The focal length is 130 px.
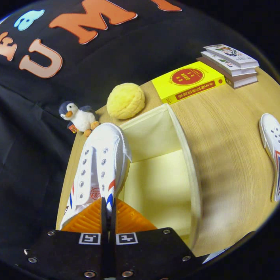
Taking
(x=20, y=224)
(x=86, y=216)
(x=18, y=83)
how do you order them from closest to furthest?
1. (x=86, y=216)
2. (x=20, y=224)
3. (x=18, y=83)

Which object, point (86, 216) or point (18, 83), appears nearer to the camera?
point (86, 216)

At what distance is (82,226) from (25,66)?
1.082 metres

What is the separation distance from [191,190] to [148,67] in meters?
0.733

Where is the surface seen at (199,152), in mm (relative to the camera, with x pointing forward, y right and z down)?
(301, 151, 32)

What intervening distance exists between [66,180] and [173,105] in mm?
624

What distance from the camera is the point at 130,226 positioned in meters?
0.080

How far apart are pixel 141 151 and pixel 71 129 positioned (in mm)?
500

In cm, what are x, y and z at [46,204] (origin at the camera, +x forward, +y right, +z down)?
(64.0, -64.1, 54.2)

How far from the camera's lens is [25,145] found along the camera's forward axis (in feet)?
2.236

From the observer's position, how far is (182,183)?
0.900 feet

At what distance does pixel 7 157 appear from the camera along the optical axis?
51.7 cm

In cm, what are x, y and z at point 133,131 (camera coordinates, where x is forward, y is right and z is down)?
(25.0, -1.1, -1.9)

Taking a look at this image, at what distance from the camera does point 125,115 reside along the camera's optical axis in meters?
0.481

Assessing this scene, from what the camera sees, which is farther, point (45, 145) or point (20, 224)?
point (45, 145)

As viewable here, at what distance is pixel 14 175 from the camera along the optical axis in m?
0.529

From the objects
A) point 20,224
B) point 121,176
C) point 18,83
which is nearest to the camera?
point 121,176

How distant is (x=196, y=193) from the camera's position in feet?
0.378

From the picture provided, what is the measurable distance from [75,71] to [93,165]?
78.6cm

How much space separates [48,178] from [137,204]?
2.790 feet

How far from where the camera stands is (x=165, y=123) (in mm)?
229

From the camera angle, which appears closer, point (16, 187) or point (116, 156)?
point (116, 156)

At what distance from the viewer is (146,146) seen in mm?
299
